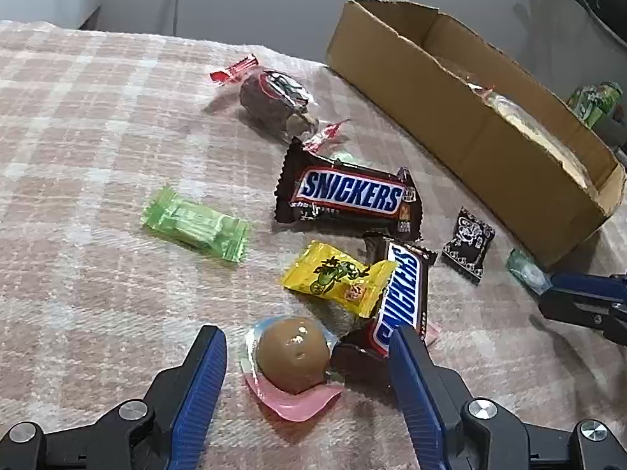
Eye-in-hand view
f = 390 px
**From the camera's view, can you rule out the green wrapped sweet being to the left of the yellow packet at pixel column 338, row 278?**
no

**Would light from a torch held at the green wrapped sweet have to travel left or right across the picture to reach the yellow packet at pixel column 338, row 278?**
right

